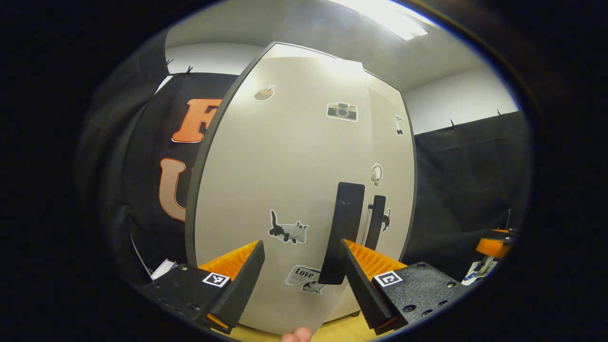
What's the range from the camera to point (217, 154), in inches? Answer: 8.4 inches
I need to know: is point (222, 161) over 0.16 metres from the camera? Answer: Yes
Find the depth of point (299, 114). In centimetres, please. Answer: 25.1 centimetres
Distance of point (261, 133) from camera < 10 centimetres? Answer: No
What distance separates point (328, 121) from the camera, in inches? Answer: 10.1 inches
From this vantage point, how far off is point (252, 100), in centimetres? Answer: 24.2 centimetres
